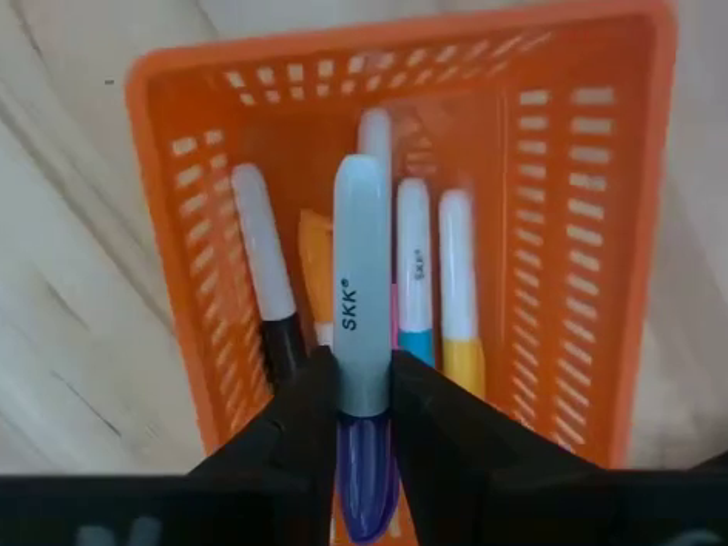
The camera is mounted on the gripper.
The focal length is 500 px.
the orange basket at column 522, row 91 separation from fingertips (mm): 98
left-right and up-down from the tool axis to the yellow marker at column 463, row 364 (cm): right by 4.2 and down by 3.3
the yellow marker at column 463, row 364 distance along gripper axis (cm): 5.8
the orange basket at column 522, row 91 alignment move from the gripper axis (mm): right by 51 and up by 56
